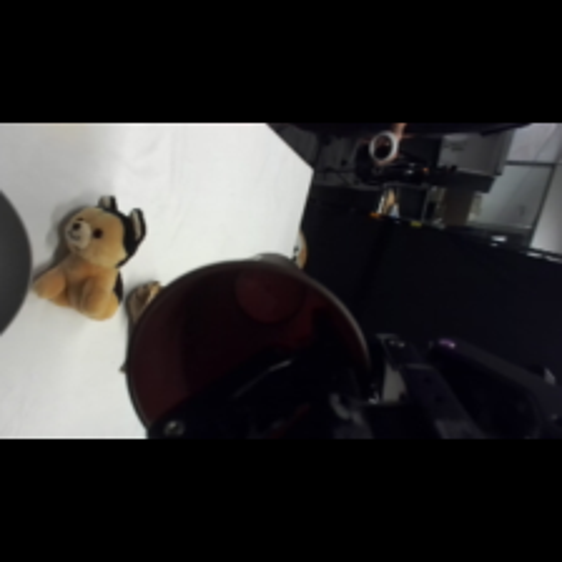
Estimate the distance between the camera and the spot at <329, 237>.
Around 2.52 m.
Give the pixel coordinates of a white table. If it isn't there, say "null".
<214, 189>
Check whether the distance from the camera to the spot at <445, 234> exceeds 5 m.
Nope.
